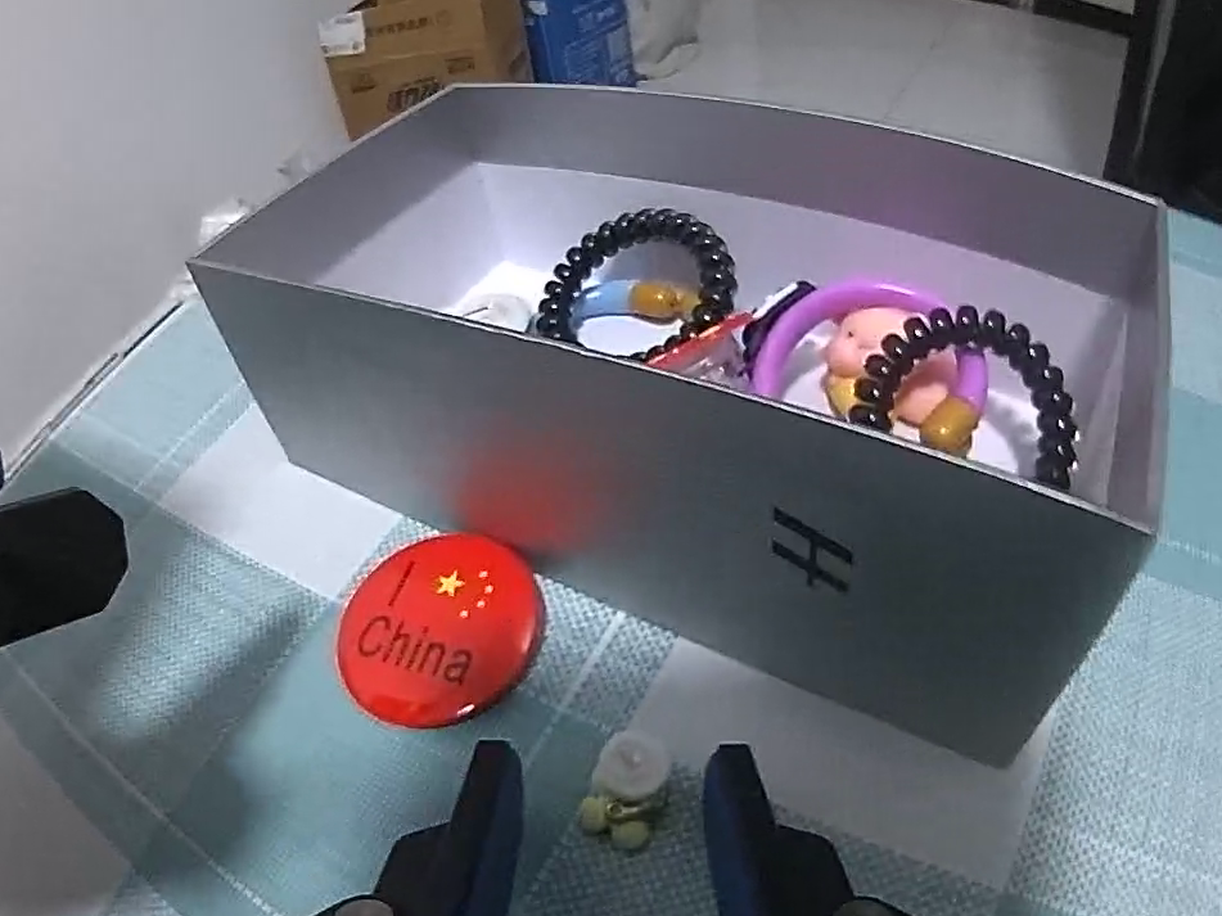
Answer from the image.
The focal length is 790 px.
Prompt: Claim one: the small charm @ (630,797) sits left of the red badge @ (440,630). Claim two: the small charm @ (630,797) sits right of the red badge @ (440,630). Which claim is false, the second claim or the first claim?
Response: the first claim

Prompt: With zero at the image's left edge, would a horizontal ruler reading at the small charm @ (630,797) exceed one at the red badge @ (440,630)?
Response: yes

